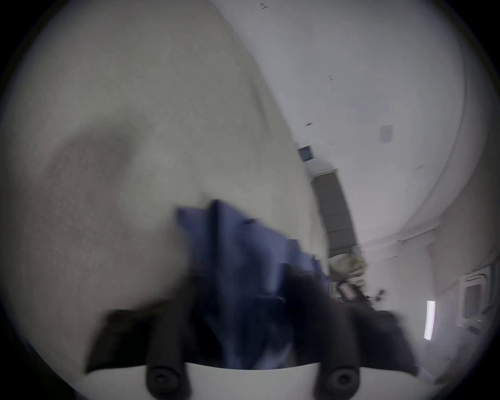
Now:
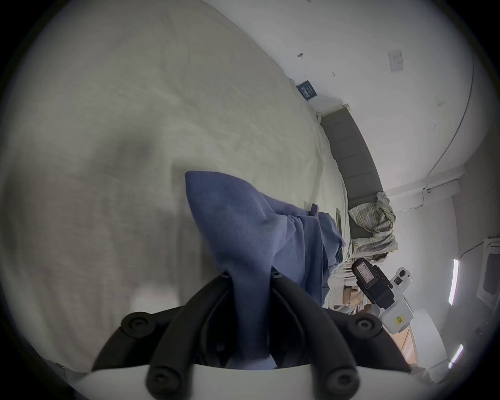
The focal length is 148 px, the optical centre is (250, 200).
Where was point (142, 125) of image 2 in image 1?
[265, 202]
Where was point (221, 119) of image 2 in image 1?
[281, 198]
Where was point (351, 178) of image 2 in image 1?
[332, 233]
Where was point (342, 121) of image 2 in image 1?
[330, 183]
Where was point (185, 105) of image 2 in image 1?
[272, 189]
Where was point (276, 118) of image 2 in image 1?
[295, 190]
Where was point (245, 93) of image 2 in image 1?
[285, 174]
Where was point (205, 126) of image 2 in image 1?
[278, 203]
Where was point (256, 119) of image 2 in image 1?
[289, 194]
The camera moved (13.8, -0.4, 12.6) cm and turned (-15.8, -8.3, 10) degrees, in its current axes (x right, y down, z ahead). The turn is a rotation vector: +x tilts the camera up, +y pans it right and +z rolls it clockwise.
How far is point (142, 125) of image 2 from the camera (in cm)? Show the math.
Match in image 1: (265, 202)
Lens distortion: too large to triangulate
Depth ≈ 9.0 cm
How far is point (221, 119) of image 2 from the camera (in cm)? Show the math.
Match in image 1: (281, 198)
Lens distortion: too large to triangulate
Depth ≈ 16.5 cm
